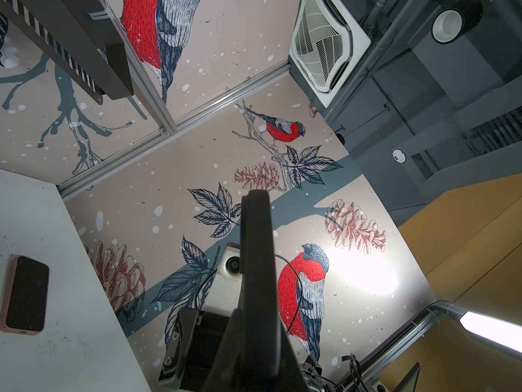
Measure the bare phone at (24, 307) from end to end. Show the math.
Actual size ~ 14.5 cm
Edges: (19, 333), (34, 260)
Size in the image = sqrt((34 - 19)**2 + (333 - 260)**2) = 75 px
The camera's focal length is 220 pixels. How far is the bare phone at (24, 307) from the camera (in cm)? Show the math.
Depth = focal length * actual size / size in the image = 220 * 14.5 / 75 = 42.5 cm
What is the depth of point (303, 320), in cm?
74.2
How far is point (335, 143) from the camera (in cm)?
84.2
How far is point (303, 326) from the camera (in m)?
0.740
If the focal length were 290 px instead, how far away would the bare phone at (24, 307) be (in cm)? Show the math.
Depth = focal length * actual size / size in the image = 290 * 14.5 / 75 = 56.1 cm
